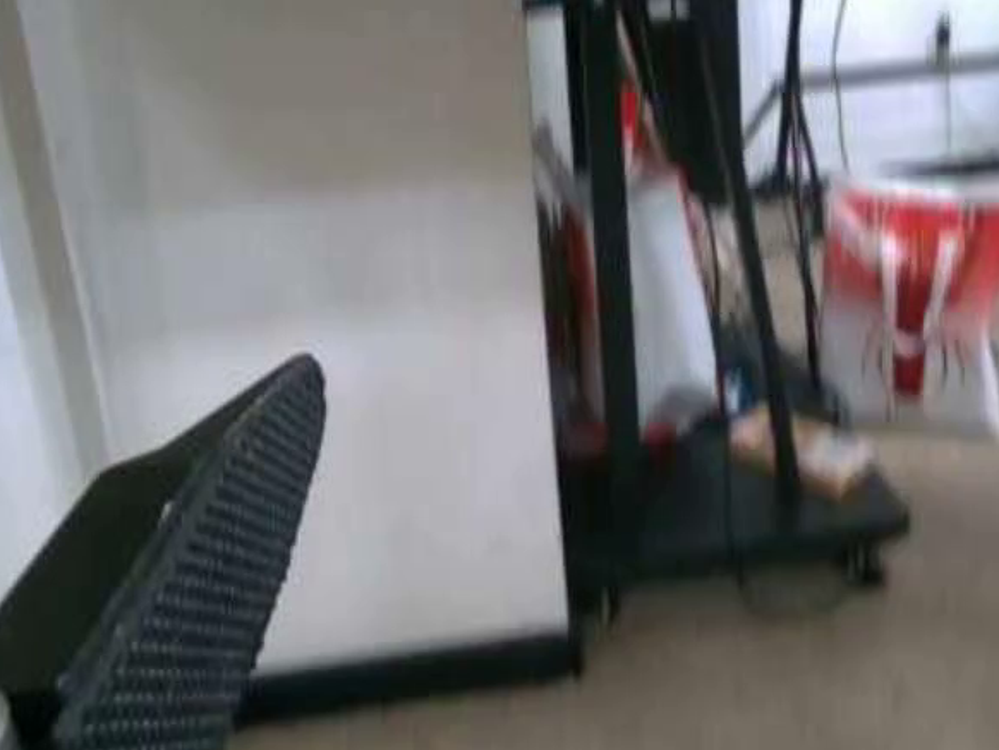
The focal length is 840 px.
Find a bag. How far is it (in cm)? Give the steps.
Position in the image: (917, 256)
Edge pixels: (822, 292), (993, 306)
Size in the image = √((993 − 822)² + (306 − 292)²) = 172 px
Actual size ≈ 25.6 cm
Distance = focal length × actual size / size in the image = 840 × 25.6 / 172 = 125.0 cm
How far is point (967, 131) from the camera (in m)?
3.01
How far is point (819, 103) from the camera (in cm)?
294.3
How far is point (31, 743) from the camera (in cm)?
6.4
